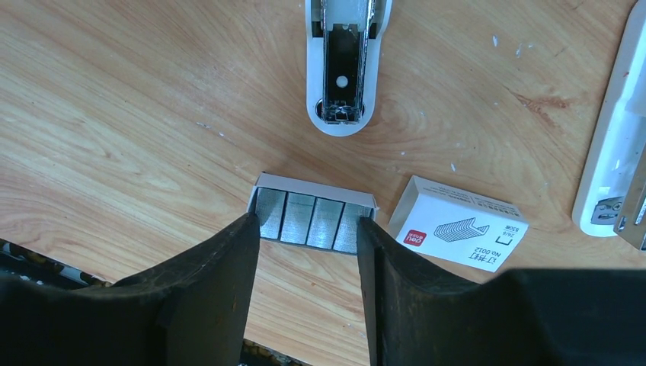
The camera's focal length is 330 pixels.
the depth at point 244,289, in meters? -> 0.111 m
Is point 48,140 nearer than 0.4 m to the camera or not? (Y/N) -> Y
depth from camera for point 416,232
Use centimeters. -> 14.7 cm
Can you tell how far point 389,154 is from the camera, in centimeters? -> 14.8 cm
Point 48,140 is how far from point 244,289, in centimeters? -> 12.0 cm
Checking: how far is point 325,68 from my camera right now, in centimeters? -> 11.7 cm
